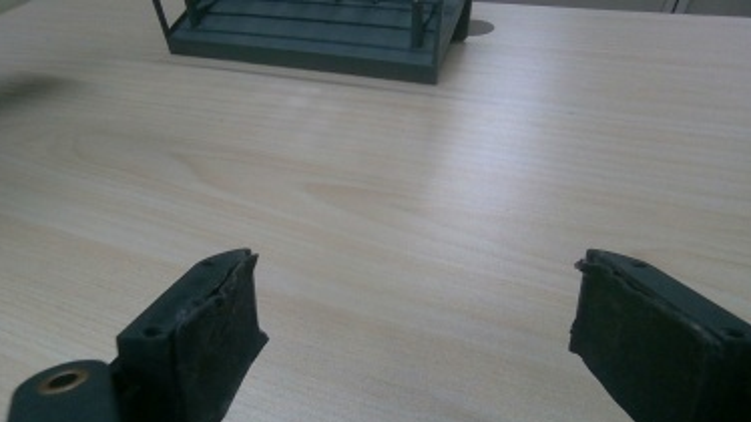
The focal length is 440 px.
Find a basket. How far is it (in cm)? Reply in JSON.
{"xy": [312, 31], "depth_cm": 32.5}
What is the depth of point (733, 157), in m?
0.222
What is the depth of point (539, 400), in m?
0.130
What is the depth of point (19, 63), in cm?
35.6
